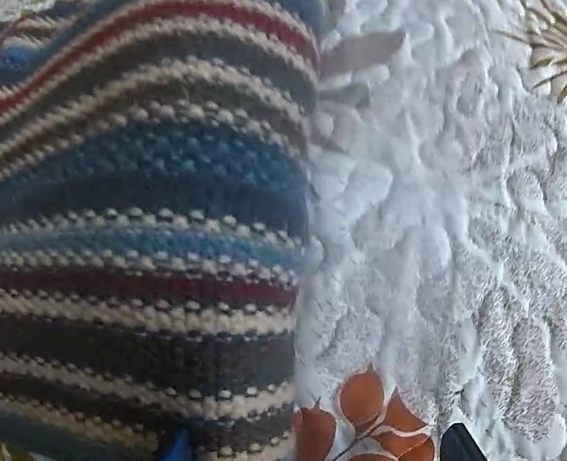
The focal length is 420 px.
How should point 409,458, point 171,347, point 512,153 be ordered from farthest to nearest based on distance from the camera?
point 512,153 → point 409,458 → point 171,347

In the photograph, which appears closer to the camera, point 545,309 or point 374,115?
point 545,309

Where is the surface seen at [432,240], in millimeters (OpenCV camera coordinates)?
(58, 3, 156)

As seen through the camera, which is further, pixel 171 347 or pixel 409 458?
pixel 409 458

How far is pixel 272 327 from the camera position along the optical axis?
0.388 ft

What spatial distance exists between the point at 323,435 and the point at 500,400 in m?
0.068

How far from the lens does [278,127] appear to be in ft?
0.432

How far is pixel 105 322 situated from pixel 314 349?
8.1 cm

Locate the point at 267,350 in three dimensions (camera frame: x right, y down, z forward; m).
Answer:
(-0.005, 0.034, 0.116)

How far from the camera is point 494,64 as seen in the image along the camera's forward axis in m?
0.181

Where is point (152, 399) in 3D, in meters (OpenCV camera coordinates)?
(-0.038, 0.046, 0.108)

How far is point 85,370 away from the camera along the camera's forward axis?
0.114 m

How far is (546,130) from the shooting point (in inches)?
6.28

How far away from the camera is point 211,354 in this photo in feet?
0.351

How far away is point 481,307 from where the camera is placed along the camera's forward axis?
0.141m

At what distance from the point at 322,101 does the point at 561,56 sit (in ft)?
0.432

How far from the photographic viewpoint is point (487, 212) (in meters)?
0.154

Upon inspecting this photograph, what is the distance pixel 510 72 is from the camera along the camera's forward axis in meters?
0.176

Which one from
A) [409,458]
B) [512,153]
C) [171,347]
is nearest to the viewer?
[171,347]

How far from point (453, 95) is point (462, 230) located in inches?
2.80

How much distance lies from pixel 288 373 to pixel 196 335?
34 millimetres

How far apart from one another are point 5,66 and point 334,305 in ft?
0.709
